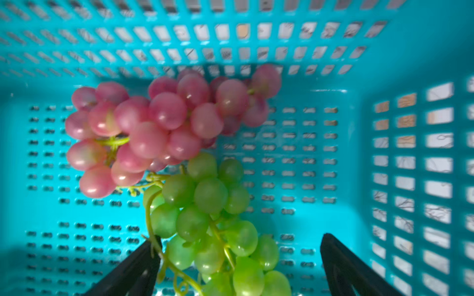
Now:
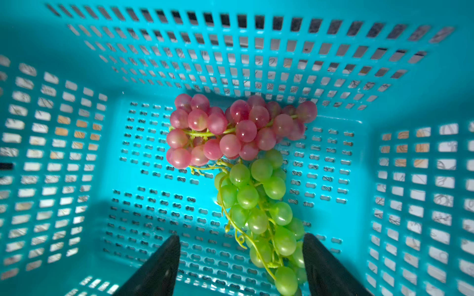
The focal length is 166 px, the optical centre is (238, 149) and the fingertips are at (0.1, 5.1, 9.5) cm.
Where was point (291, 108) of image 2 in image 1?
[247, 83]
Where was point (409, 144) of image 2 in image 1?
[417, 112]
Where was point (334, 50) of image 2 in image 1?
out of view
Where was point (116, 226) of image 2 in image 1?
[39, 278]
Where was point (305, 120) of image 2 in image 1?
[266, 95]
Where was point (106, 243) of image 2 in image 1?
out of view
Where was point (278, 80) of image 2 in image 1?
[215, 41]
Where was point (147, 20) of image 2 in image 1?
out of view
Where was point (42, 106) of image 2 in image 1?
out of view
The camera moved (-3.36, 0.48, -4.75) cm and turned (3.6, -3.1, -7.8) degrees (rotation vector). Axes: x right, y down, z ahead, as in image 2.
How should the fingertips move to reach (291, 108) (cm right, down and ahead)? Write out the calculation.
Match in image 1: (247, 83)
Lens distortion: small
With the camera's turn undone = (247, 83) rotated by (-3.6, 3.1, 7.8) degrees = (264, 97)
Disparity in x = 264 - 291 = -27 px
Pixels from centre = 264 - 238 = 26 px
Depth = (focal length * move right - pixels from centre * move ahead) / disparity = (166 * (-3.36) - 26 * (-4.75)) / (-27) = (-557.76 - (-123.5)) / (-27) = -434.26 / (-27) = 16.1 cm
Right of the camera: about 5.1 cm
Down from the camera: about -3.7 cm
Offset = (right, down, depth) - fingertips = (5.1, -3.7, 16.1) - (0.1, 5.1, 9.5) = (5.0, -8.8, 6.6) cm
Between the fingers? no
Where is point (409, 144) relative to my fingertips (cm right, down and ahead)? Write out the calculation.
Match in image 1: (417, 112)
Lens distortion: small
With the camera's turn undone = (417, 112) rotated by (-3.6, 3.1, 7.8) degrees = (439, 147)
Disparity in x = 439 - 409 = 30 px
Pixels from centre = 439 - 238 = 201 px
Depth = (focal length * move right - pixels from centre * move ahead) / disparity = (166 * (-3.36) - 201 * (-4.75)) / 30 = (-557.76 - (-954.75)) / 30 = 396.99 / 30 = 13.2 cm
Right of the camera = (x - centre x) * depth / focal length = (409 - 238) * 13.2 / 166 = 13.6 cm
Down from the camera = (y - centre y) * depth / focal length = (144 - 149) * 13.2 / 166 = -0.4 cm
Offset = (right, down, depth) - fingertips = (13.6, -0.4, 13.2) - (0.1, 5.1, 9.5) = (13.5, -5.5, 3.7) cm
Between the fingers? no
